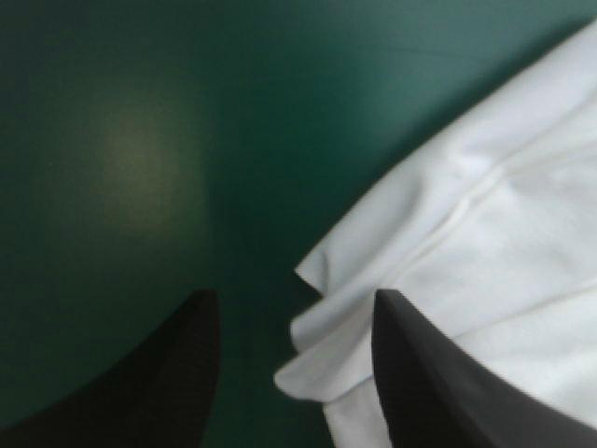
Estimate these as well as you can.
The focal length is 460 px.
Hey, which is nearer the camera, the point at column 272, row 337 or the point at column 447, row 105? Looks like the point at column 447, row 105.
In this picture, how far from the camera is the point at column 442, row 346? Answer in centimetres. 8.8 cm from the camera.
Can you tell how far the point at column 298, row 211 is from the camera? Answer in centimetres. I'd estimate 15.3 cm.
Can you tell how far the point at column 319, row 47 is from the camera? Answer in centimetres. 13.8 cm or so.
the camera and the point at column 371, row 218 less than 20 cm apart? yes
Quick one: depth of the point at column 438, row 21? Answer in centimetres. 13.4 cm from the camera.
Q: distance between the point at column 442, row 346 and the point at column 371, row 218? Answer in centimetres. Best guess: 6.4 cm.
